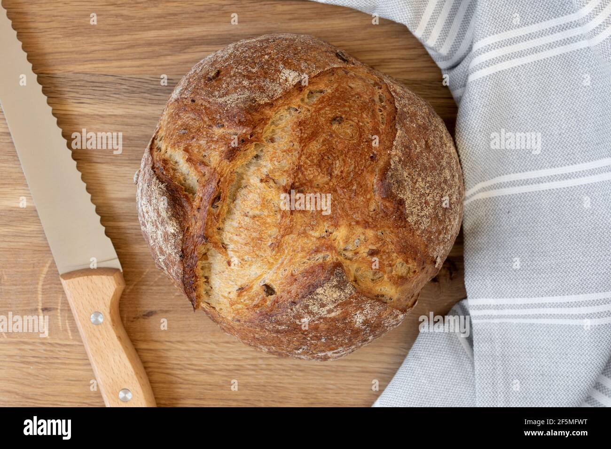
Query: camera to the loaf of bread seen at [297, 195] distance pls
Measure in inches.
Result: 16.1 inches
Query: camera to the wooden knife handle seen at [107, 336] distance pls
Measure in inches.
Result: 20.1 inches
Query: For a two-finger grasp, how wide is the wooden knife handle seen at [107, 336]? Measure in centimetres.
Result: 3.0 centimetres
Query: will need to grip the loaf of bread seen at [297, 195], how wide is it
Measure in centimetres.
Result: 19.1 centimetres
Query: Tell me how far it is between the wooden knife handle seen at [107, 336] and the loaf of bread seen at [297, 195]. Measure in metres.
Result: 0.198 metres
